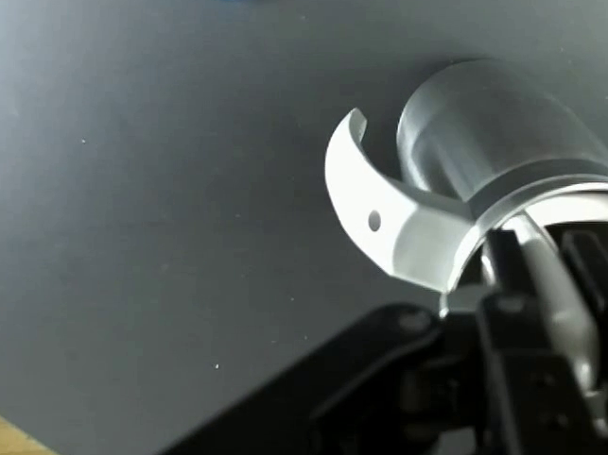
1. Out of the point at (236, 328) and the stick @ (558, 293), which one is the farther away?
point at (236, 328)
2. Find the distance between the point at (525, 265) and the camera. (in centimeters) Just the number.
14
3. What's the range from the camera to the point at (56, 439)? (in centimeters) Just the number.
52
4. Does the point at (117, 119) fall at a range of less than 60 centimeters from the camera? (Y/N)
Y
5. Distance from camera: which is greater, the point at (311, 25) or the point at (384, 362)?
point at (311, 25)
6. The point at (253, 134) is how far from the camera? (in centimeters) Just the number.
43
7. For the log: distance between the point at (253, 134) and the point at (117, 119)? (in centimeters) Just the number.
8
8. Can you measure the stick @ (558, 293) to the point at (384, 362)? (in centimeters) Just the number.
5
